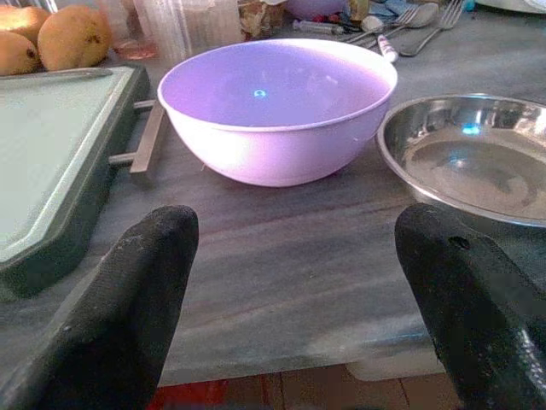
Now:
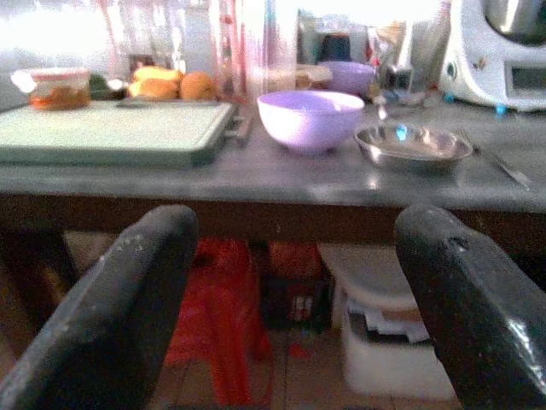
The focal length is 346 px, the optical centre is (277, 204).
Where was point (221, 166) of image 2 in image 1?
hidden
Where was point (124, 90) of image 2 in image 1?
out of view
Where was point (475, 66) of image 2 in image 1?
out of view
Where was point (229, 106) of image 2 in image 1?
[127, 75]
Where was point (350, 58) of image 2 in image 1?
out of view
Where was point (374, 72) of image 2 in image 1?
out of view
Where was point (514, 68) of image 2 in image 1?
out of view
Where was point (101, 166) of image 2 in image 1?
out of view
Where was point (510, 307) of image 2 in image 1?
on the gripper
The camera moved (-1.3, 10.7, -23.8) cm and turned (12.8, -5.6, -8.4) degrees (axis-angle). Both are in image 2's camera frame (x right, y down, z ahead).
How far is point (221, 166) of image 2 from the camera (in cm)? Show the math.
Same point in image 1: hidden, so can't triangulate
Depth by eye ≈ 41.8 cm
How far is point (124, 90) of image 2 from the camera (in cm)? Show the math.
Same point in image 1: out of view, so can't triangulate
Depth by eye ≈ 67.2 cm
